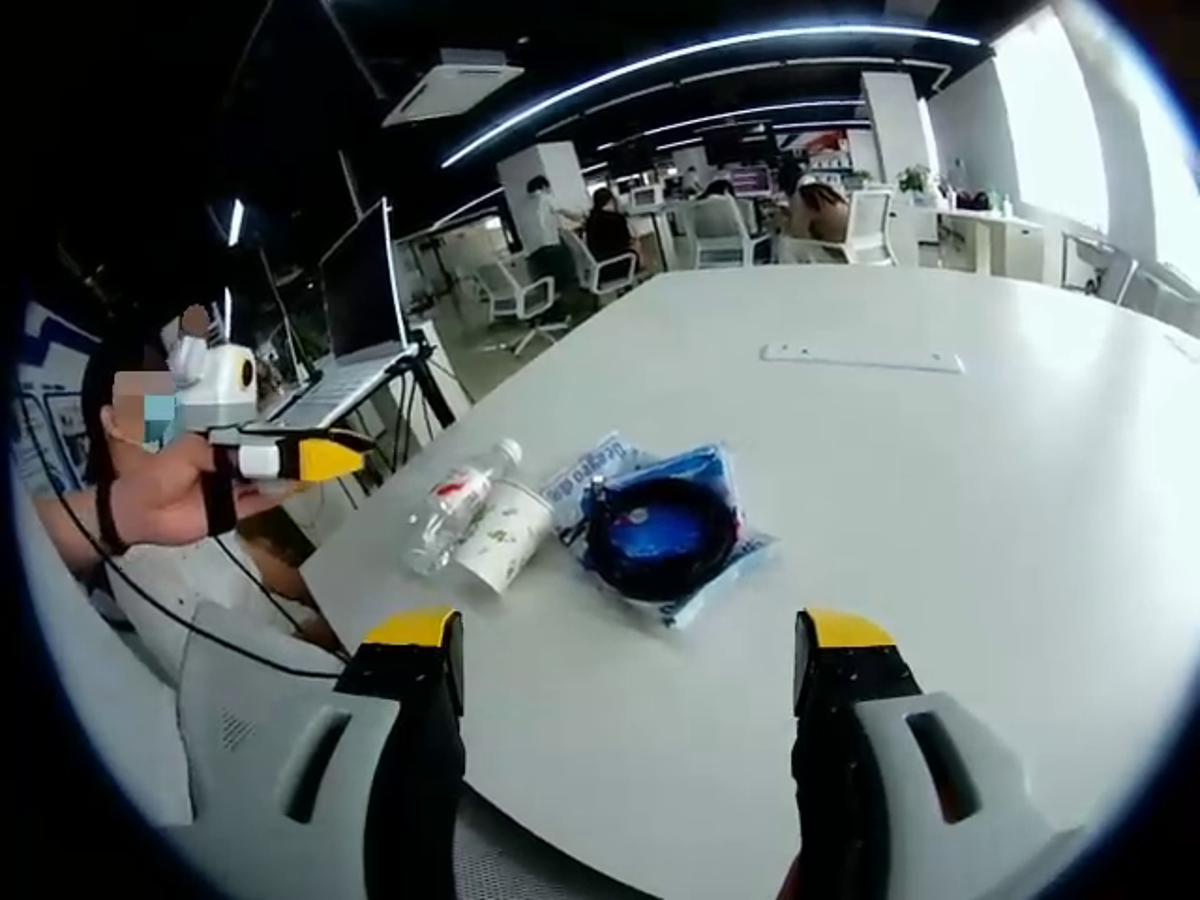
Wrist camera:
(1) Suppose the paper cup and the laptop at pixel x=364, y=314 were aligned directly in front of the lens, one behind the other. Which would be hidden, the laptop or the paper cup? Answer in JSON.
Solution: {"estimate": "the laptop"}
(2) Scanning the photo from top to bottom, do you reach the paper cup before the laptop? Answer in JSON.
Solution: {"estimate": "no"}
